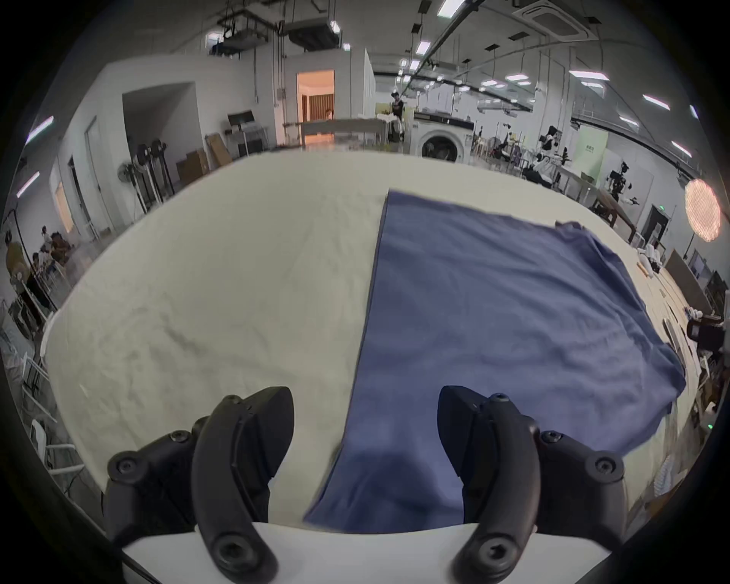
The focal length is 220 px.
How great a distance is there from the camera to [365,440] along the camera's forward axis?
11.5cm

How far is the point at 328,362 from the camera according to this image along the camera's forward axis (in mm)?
155

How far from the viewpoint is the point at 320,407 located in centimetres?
13.1

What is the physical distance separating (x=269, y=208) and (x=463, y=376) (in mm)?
379

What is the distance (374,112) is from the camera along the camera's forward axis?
5325 mm

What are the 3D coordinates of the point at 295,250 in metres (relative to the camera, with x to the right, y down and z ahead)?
(-0.084, -0.051, 0.250)

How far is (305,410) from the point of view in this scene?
0.419 feet

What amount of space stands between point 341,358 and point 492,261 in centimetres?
23.0

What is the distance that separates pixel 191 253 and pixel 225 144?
609.6 centimetres

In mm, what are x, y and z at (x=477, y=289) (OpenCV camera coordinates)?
(122, -3, 214)

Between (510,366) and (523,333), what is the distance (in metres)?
0.048

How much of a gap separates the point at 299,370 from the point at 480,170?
977mm

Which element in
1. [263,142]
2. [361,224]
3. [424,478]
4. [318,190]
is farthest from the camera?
[263,142]

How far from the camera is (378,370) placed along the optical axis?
0.153 metres

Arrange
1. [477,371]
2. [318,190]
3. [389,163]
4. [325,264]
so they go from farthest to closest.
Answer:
[389,163] > [318,190] > [325,264] > [477,371]

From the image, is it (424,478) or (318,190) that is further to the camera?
(318,190)

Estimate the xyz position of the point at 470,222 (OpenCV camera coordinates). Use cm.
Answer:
(17.5, -11.6, 31.9)

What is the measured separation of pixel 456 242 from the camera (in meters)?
0.276

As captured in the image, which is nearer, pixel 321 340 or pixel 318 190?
pixel 321 340

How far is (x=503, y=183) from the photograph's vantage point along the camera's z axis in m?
0.619

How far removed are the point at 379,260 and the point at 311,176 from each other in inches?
15.18

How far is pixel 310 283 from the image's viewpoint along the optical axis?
213 mm

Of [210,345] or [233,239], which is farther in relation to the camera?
[233,239]
